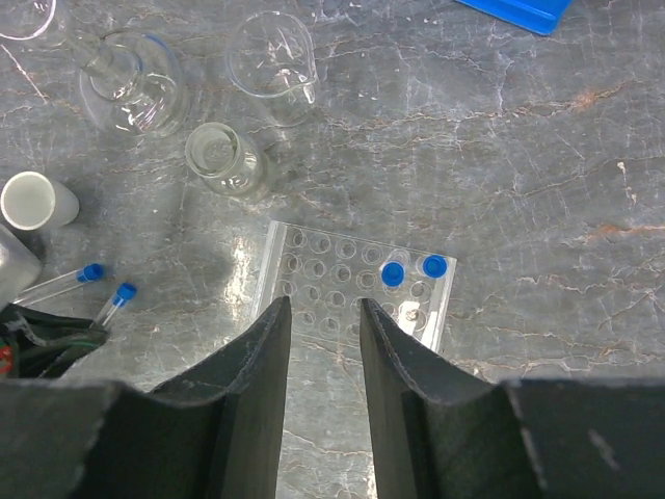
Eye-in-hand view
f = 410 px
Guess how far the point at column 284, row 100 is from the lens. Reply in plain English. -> Depth: 326 mm.
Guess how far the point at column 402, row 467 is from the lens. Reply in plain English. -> Depth: 67 mm.
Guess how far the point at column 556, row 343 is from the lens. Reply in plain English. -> Depth: 299 mm.
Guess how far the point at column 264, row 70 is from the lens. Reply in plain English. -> Depth: 327 mm.
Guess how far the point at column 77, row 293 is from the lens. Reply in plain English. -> Depth: 337 mm.
